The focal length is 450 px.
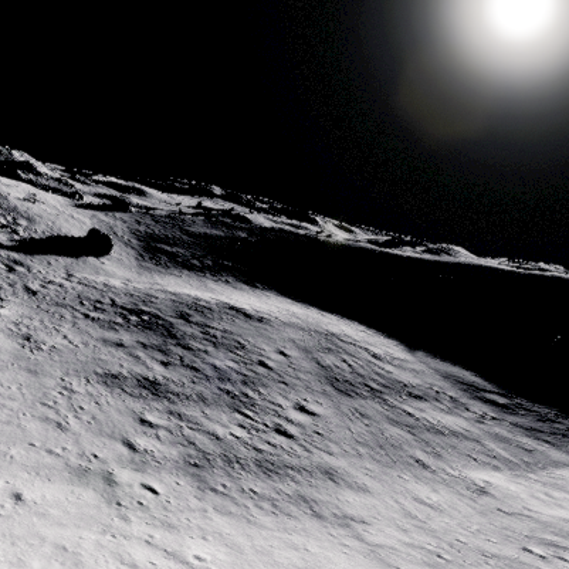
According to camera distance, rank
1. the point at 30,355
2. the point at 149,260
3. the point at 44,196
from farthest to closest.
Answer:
the point at 44,196
the point at 149,260
the point at 30,355

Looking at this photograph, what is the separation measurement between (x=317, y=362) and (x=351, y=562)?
18921 mm

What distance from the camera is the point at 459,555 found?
14.2 metres

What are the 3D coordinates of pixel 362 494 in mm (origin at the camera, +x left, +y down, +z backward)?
(-3033, 8215, -17418)

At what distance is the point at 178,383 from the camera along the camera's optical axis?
2366cm

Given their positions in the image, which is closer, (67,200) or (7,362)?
(7,362)

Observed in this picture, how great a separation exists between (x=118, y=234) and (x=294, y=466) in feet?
161

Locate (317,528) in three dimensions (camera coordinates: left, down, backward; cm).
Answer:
(-105, 787, -1436)

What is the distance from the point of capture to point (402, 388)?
30.8m

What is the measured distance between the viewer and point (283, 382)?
26819mm

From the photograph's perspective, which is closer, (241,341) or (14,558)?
(14,558)

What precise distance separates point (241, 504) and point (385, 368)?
21.1 metres

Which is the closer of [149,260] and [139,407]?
[139,407]

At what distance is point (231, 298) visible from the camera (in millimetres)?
45595

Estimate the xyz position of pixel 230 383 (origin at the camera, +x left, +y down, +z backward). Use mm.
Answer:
(2986, 5603, -25075)

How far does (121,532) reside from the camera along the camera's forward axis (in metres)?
11.7

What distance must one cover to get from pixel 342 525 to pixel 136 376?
1317cm

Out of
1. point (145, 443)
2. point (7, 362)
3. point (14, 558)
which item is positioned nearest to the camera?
point (14, 558)

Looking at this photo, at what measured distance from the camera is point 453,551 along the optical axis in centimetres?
1440

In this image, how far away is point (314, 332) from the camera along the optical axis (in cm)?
3855

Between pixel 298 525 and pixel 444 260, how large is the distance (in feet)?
220

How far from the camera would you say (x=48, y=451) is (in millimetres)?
15079

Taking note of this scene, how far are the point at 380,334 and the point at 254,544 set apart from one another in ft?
112
